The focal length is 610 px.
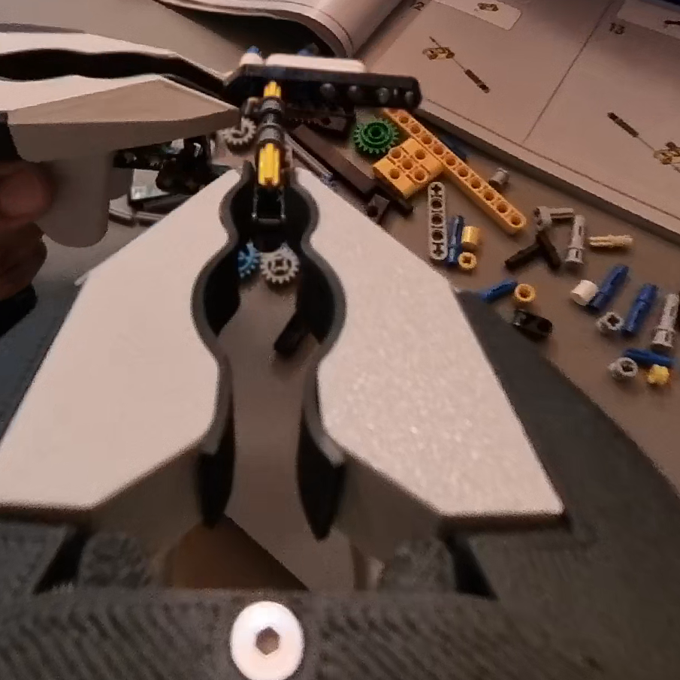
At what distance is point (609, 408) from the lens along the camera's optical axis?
0.26 m

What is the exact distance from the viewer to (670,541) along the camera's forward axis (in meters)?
0.07

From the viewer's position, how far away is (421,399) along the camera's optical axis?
81mm

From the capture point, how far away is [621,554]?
69 mm

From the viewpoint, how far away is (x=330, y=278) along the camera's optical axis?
9.9 centimetres

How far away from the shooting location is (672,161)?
0.918 ft

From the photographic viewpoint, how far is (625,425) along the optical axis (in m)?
0.25

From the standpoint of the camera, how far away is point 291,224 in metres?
0.12

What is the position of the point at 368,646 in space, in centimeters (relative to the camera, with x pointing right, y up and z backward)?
(0.1, -2.4, -5.6)

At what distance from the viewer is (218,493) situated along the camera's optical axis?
80 mm

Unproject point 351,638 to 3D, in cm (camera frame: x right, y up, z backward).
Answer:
(0.0, -2.3, -5.6)
